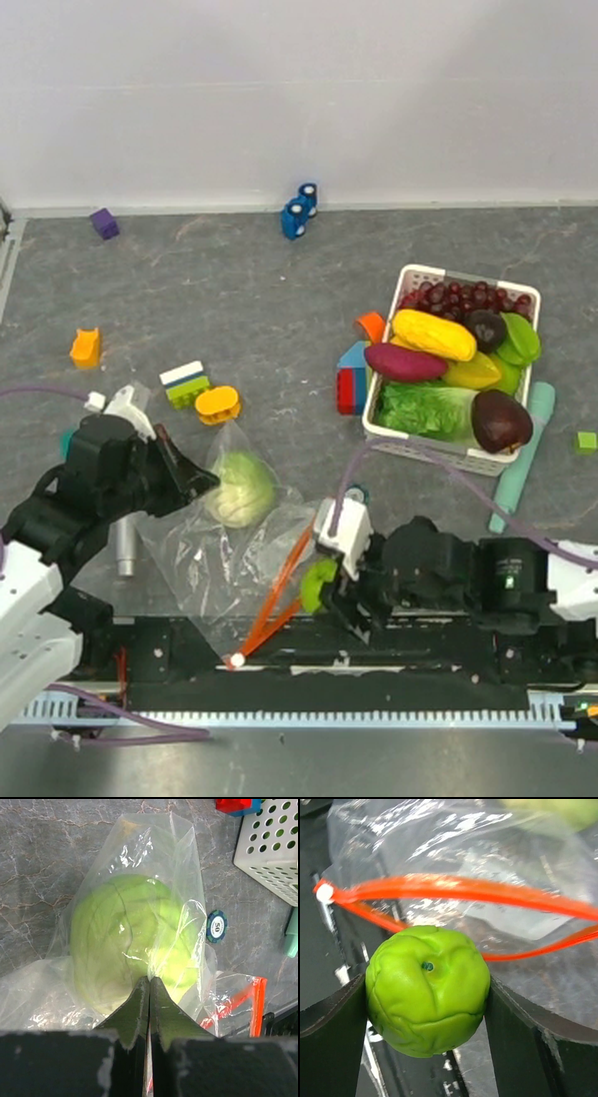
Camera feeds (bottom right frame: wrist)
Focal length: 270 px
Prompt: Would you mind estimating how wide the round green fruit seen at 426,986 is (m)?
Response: Roughly 0.057 metres.

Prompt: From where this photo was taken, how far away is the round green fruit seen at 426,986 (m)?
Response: Roughly 0.114 metres.

